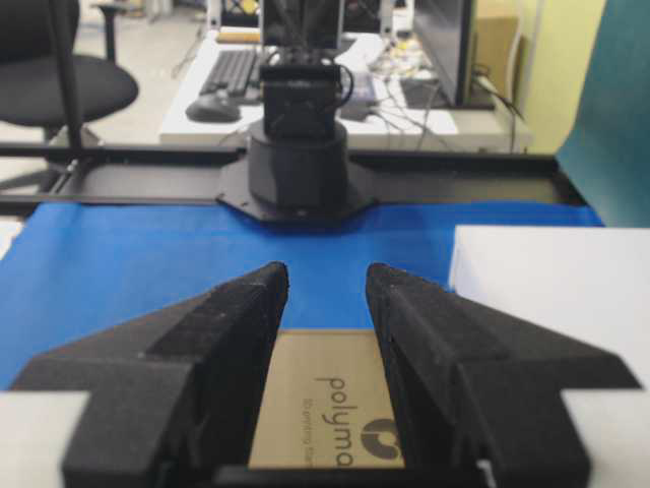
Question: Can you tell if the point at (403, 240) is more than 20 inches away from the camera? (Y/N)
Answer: Y

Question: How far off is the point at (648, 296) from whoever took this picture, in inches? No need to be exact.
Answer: 17

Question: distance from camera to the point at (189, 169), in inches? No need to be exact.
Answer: 30

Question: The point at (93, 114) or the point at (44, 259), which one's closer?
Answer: point at (44, 259)

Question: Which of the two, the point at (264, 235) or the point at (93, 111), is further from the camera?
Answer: point at (93, 111)

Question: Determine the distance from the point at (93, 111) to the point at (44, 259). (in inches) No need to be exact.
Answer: 49

